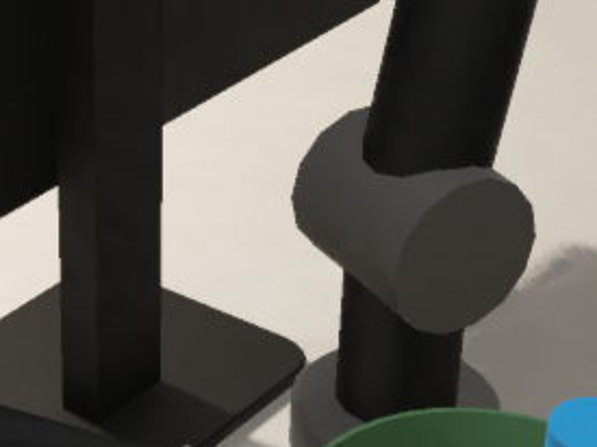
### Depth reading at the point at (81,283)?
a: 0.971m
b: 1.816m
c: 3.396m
a

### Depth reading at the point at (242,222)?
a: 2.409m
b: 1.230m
b

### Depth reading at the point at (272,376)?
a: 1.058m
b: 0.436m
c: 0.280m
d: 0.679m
a

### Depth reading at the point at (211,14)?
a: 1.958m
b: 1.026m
b

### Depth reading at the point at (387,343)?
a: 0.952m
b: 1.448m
a

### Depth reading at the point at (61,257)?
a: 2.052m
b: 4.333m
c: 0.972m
c

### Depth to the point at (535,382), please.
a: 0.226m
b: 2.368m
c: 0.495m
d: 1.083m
d

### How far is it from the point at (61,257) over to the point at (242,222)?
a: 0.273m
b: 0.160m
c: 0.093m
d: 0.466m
a

